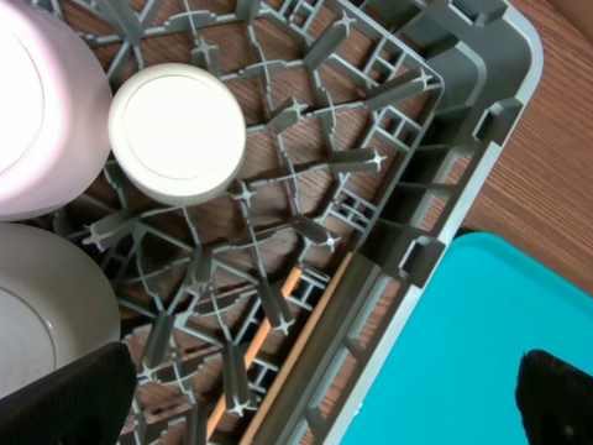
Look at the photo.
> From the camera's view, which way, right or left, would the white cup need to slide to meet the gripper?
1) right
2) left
1
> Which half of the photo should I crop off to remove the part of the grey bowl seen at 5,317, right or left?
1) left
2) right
1
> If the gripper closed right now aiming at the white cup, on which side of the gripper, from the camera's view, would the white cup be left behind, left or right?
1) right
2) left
2
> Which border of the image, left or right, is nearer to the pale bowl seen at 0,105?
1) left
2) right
1
